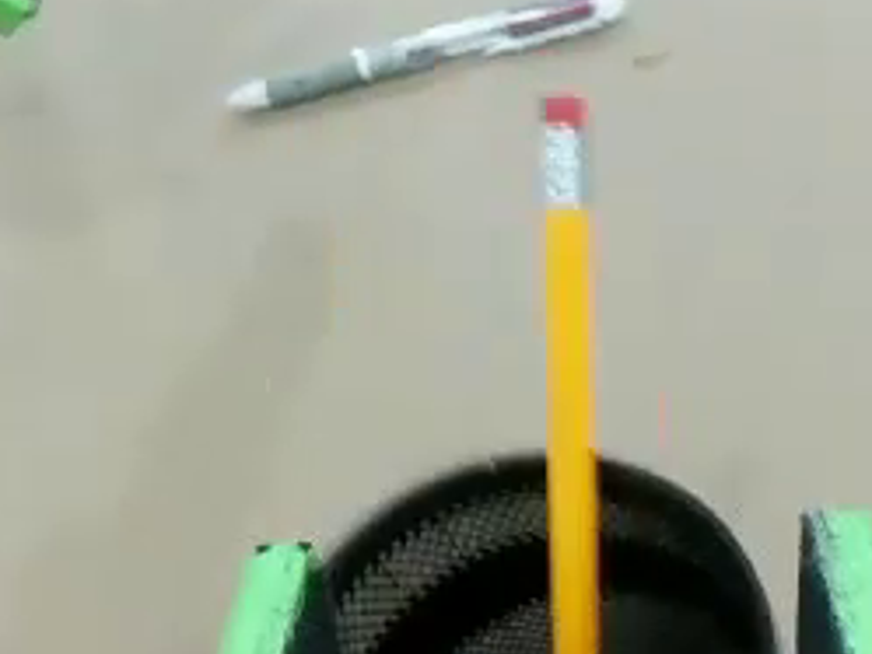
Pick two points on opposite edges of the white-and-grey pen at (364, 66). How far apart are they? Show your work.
Real size ≈ 14.4 cm
Edges: (224, 102), (625, 2)
Size in pixels = sqrt((625 - 224)^2 + (102 - 2)^2) = 413 px
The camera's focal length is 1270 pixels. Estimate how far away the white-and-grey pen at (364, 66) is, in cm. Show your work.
Depth = focal length * real size / size in pixels = 1270 * 14.4 / 413 = 44.3 cm
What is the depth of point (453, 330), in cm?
35.6
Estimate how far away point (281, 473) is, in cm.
34.1
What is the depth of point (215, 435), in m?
0.355
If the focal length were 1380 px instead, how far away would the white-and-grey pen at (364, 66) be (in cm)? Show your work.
Depth = focal length * real size / size in pixels = 1380 * 14.4 / 413 = 48.1 cm
